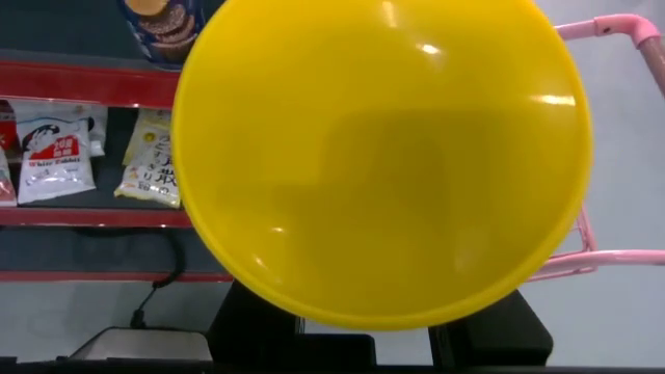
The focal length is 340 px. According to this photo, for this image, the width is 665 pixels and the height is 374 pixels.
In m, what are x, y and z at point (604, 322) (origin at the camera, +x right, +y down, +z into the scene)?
(0.993, 0.492, 1.234)

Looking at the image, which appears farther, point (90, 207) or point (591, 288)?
point (591, 288)

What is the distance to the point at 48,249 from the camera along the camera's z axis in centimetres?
104.1

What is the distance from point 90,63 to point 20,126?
54.0 centimetres

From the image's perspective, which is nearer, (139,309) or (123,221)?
(123,221)

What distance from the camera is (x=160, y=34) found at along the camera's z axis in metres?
0.288

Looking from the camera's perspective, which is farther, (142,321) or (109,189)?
(142,321)

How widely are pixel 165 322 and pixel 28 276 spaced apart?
0.431m

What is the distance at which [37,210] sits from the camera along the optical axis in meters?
0.684

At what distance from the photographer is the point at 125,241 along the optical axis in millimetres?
1074

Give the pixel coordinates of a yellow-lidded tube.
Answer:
(379,155)

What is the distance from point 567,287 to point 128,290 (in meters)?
1.536

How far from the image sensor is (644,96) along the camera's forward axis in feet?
5.561

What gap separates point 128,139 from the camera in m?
0.749

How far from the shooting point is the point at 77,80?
1.077 feet

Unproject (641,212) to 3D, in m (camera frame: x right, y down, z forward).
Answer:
(1.406, 0.113, 1.537)

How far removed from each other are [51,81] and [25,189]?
495 millimetres

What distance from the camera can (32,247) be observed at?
1038 mm
